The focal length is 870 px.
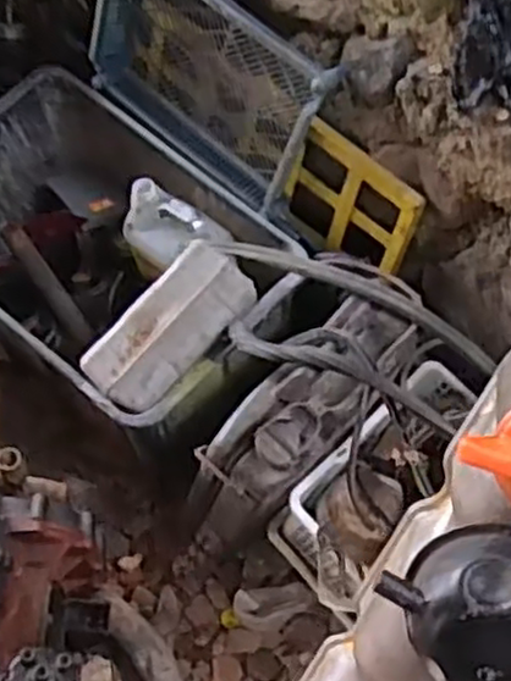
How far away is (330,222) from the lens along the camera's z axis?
1.436 m

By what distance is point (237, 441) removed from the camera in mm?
1177

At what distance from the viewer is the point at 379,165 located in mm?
1328

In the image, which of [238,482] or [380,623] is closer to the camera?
[380,623]

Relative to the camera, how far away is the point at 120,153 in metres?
1.636

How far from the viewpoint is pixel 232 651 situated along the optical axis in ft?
4.762

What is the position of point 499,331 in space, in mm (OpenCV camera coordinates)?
(388, -13, 1370)

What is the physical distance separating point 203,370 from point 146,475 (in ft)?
1.248

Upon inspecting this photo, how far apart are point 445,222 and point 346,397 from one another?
339mm

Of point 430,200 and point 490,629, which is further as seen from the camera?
point 430,200

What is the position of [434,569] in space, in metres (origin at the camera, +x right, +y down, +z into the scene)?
(0.081, 0.103, 0.379)

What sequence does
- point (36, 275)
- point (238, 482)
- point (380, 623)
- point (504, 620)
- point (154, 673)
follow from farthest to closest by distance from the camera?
1. point (36, 275)
2. point (154, 673)
3. point (238, 482)
4. point (380, 623)
5. point (504, 620)

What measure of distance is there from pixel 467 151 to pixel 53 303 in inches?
29.71

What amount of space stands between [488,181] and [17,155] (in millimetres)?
822

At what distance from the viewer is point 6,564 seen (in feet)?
3.415

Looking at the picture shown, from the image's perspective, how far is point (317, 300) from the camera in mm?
1466

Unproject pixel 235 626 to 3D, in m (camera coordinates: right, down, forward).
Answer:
(-0.036, 0.501, 1.469)

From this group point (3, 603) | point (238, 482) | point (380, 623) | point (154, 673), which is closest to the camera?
point (380, 623)

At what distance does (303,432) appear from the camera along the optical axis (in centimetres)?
115.9

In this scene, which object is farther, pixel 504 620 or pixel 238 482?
pixel 238 482

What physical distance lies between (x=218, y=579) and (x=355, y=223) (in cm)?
66.2

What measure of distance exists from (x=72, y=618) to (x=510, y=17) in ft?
3.240

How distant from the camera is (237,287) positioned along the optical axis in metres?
1.287
